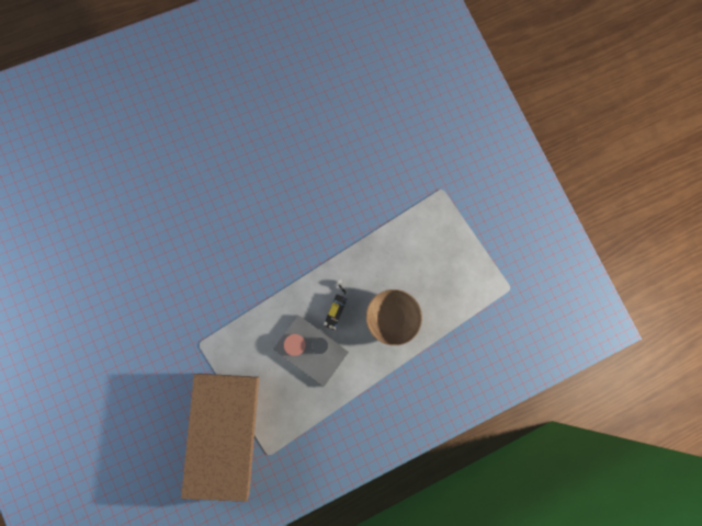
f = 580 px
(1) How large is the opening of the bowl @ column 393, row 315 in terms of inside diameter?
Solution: around 9 cm
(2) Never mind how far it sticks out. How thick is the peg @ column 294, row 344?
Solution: around 4 cm
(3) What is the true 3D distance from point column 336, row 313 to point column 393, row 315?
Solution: around 10 cm
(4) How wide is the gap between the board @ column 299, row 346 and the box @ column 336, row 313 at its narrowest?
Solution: around 1 cm
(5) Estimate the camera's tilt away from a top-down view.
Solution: around 11°
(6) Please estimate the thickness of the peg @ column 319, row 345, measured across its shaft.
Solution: around 3 cm
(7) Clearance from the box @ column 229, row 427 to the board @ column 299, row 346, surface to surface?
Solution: around 5 cm
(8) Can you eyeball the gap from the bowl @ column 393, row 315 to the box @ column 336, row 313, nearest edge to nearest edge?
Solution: around 4 cm
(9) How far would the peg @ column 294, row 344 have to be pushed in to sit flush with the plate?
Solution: around 1 cm
